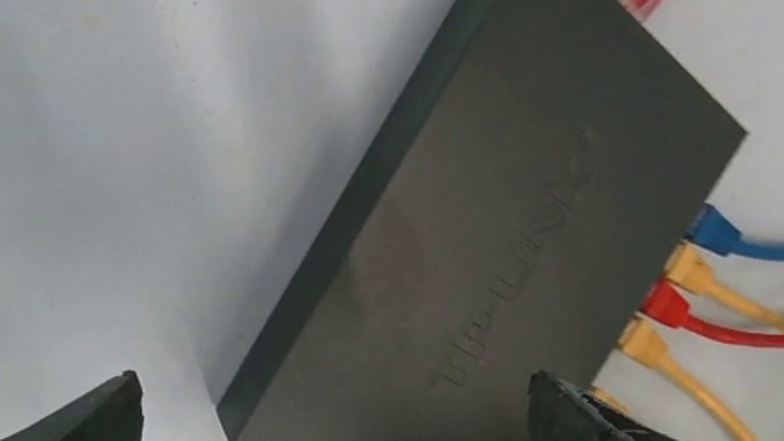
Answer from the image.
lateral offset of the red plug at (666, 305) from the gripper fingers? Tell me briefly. Just about 114 millimeters right.
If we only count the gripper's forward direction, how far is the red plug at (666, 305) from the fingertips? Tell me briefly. 72 millimeters forward.
